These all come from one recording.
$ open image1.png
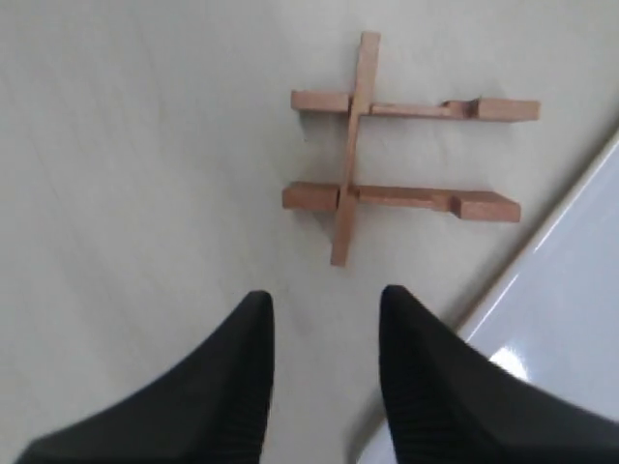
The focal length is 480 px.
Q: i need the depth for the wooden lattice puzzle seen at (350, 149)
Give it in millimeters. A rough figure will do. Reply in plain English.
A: From the viewpoint of this photo, the wooden lattice puzzle seen at (350, 149) is 162 millimetres away.
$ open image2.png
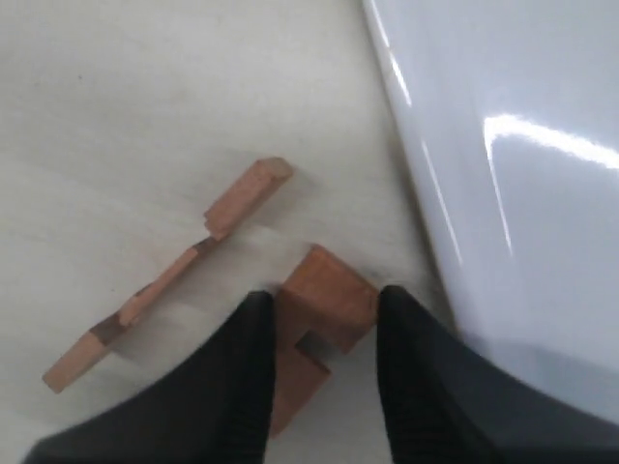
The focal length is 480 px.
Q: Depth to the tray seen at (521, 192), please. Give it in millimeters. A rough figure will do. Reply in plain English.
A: The tray seen at (521, 192) has a depth from the camera of 119 millimetres.
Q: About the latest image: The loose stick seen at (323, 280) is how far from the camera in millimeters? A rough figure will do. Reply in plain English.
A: Relative to the camera, the loose stick seen at (323, 280) sits at a depth of 123 millimetres.
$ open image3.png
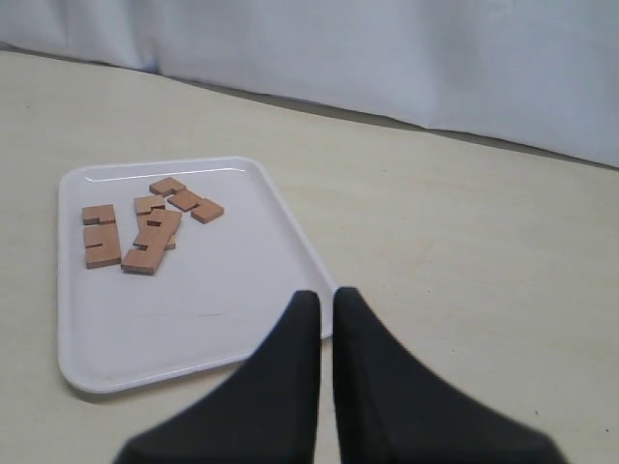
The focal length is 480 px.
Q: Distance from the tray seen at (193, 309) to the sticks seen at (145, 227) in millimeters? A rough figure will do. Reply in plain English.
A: From the sticks seen at (145, 227) to the tray seen at (193, 309) it is 98 millimetres.
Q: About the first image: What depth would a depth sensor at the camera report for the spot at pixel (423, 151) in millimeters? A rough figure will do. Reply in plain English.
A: As far as I can tell, the spot at pixel (423, 151) is 171 millimetres from the camera.
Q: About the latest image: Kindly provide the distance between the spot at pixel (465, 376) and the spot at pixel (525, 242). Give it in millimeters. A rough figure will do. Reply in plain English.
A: The spot at pixel (465, 376) and the spot at pixel (525, 242) sit about 203 millimetres from each other.
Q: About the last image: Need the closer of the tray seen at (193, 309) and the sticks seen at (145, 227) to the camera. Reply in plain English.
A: Of the tray seen at (193, 309) and the sticks seen at (145, 227), the shallower in depth is the tray.
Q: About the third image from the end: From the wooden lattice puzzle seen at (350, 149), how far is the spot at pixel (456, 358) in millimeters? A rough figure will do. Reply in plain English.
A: Going straight from the wooden lattice puzzle seen at (350, 149) to the spot at pixel (456, 358) covers 93 millimetres.
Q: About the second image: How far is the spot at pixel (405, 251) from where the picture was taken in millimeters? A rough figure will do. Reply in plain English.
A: The spot at pixel (405, 251) sits 126 millimetres from the camera.
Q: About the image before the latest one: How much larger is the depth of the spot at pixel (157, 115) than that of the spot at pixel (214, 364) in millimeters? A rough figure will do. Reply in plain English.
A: The range offset of the spot at pixel (157, 115) beyond the spot at pixel (214, 364) is 47 millimetres.
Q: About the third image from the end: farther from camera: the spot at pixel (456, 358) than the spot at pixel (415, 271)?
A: Nope.
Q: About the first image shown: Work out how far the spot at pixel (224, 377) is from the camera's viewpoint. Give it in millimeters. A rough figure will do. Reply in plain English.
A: The spot at pixel (224, 377) is at a depth of 75 millimetres.
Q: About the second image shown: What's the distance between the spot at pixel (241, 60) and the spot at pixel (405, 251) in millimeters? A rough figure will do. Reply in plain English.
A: The distance of the spot at pixel (241, 60) from the spot at pixel (405, 251) is about 66 millimetres.
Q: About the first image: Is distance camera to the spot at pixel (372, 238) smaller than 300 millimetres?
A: Yep.
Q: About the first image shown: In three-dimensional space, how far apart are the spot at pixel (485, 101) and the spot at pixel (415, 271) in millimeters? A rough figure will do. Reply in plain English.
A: The estimated distance from the spot at pixel (415, 271) to the spot at pixel (485, 101) is 66 millimetres.
